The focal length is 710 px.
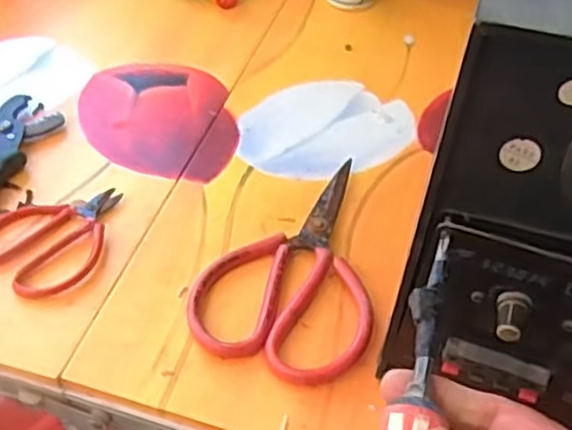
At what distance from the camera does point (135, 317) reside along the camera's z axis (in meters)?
0.428

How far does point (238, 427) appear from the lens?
0.383 metres

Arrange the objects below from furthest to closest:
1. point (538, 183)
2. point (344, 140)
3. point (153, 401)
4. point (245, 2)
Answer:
point (245, 2) → point (344, 140) → point (153, 401) → point (538, 183)

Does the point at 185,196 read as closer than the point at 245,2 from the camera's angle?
Yes

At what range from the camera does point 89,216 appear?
1.574 feet

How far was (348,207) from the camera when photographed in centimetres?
51.1

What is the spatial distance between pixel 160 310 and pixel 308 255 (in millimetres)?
102

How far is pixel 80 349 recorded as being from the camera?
16.16 inches

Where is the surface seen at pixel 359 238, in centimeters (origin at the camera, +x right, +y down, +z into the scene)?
(5.0, 1.7, 49.0)

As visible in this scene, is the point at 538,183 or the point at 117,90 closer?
the point at 538,183

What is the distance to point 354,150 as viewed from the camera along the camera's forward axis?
1.812 feet

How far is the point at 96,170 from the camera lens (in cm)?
52.1

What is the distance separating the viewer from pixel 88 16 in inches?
26.69

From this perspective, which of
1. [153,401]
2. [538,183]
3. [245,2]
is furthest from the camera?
[245,2]

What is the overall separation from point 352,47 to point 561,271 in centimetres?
39.4

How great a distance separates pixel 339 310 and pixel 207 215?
0.118m

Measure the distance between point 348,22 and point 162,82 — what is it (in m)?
0.189

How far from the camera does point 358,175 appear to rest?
534mm

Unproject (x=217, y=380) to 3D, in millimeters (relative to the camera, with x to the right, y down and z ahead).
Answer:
(-39, 95, 400)

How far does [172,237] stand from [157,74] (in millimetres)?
194

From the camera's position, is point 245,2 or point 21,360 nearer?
point 21,360

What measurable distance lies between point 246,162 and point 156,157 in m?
0.068

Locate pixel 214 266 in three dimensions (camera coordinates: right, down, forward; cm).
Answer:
(-4.6, 3.3, 44.9)
